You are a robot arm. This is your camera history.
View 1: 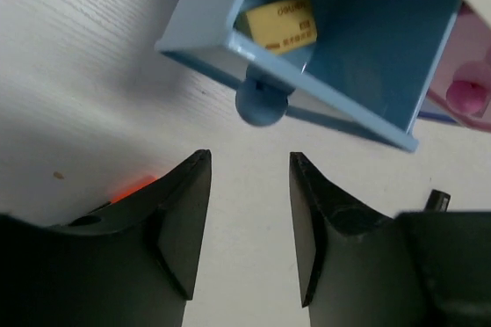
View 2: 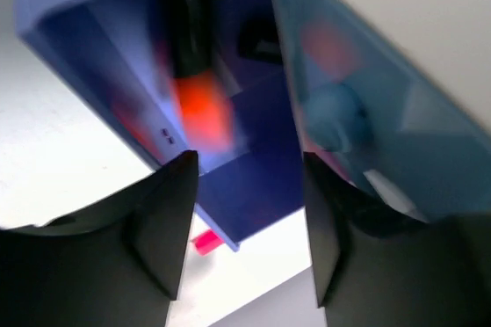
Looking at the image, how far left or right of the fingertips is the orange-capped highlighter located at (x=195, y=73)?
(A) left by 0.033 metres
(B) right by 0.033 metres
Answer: A
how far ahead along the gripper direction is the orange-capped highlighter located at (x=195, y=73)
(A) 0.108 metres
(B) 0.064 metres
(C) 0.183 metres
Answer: B
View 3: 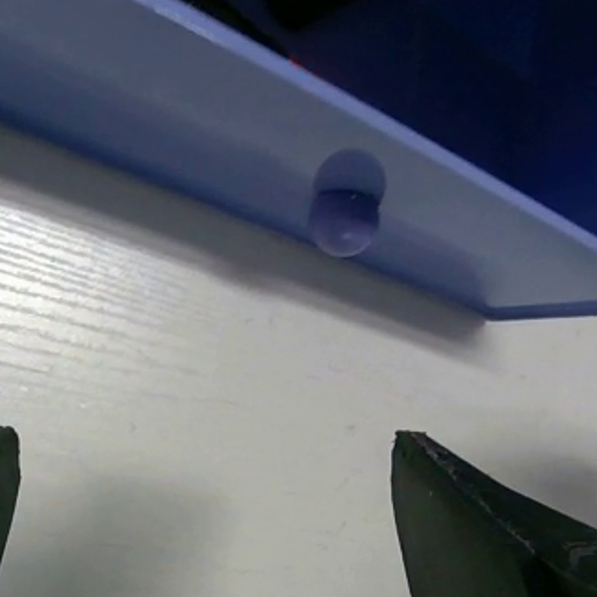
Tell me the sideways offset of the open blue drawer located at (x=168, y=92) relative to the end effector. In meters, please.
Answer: Left by 0.008 metres.
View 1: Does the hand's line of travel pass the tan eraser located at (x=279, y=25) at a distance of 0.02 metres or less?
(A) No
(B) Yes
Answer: A
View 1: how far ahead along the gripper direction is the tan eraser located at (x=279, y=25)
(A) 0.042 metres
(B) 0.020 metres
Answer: A
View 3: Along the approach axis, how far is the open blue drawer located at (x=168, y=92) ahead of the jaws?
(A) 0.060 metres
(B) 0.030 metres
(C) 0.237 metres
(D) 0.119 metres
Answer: A
